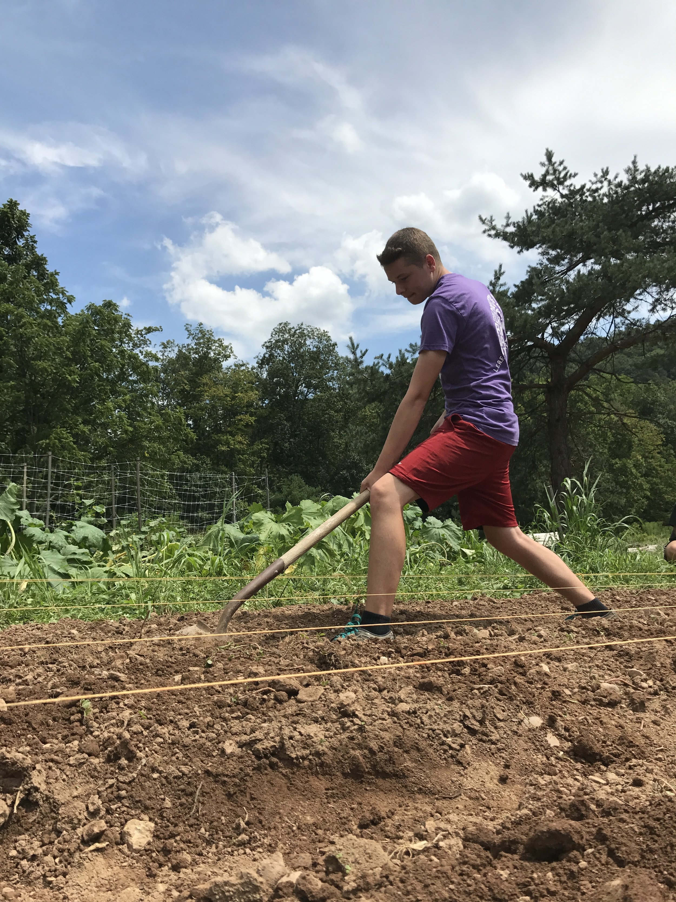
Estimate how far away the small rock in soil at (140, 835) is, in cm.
144.3
